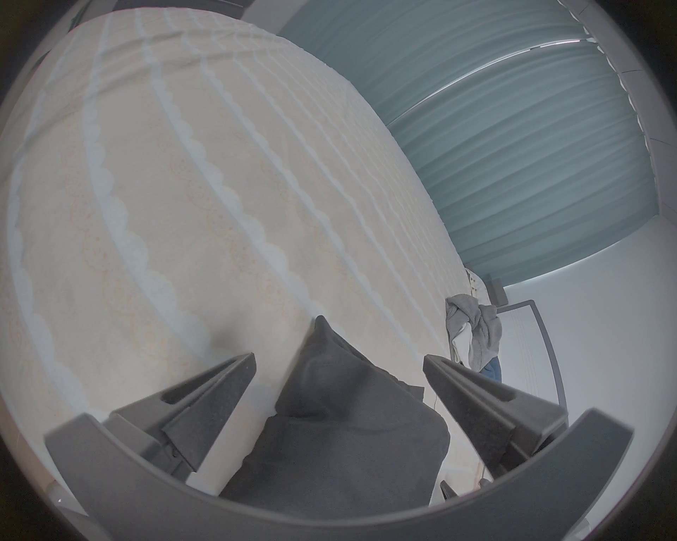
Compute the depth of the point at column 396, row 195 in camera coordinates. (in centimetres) 43.5 cm
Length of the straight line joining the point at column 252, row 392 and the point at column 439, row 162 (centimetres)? 160.4 cm
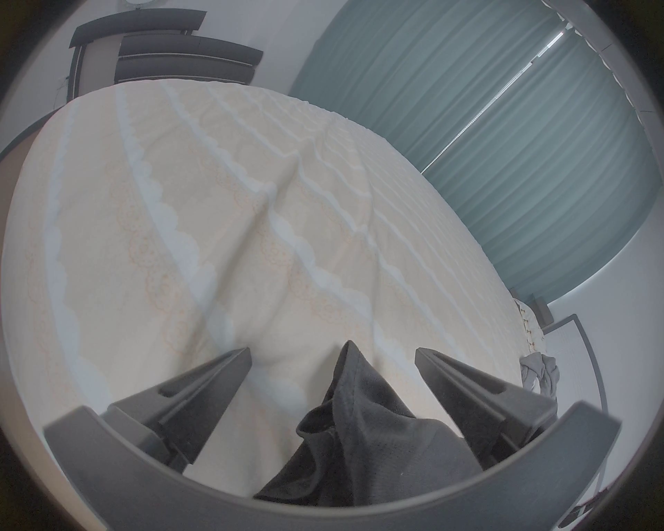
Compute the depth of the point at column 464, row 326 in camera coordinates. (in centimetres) 22.6 cm
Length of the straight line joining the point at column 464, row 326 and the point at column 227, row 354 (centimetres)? 29.9 cm
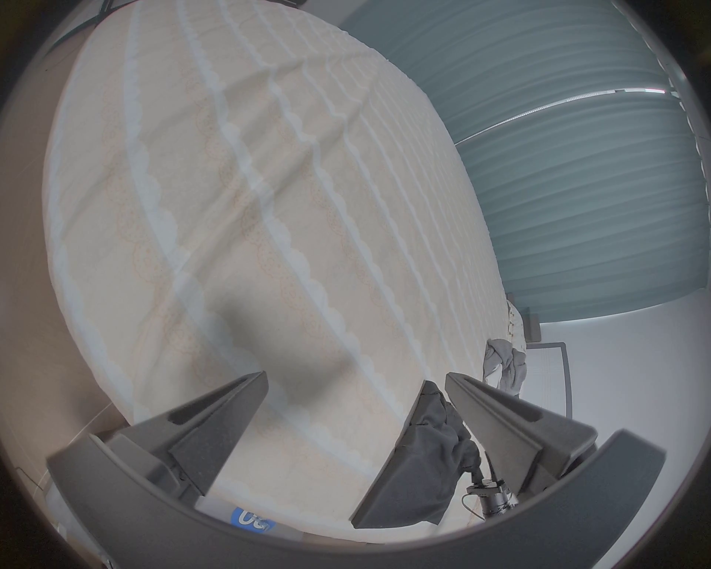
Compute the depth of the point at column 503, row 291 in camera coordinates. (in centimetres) 111.5 cm
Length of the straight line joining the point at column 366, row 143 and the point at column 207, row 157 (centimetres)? 21.9 cm
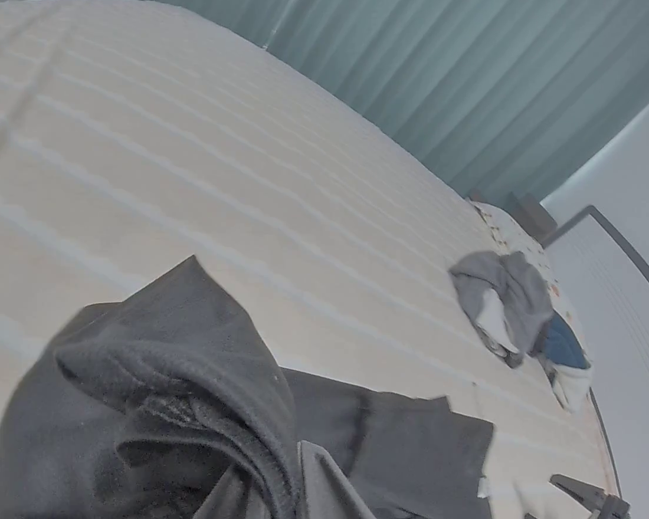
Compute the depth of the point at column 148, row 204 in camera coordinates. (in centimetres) 25.2 cm
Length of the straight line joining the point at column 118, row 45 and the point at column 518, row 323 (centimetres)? 87.1 cm
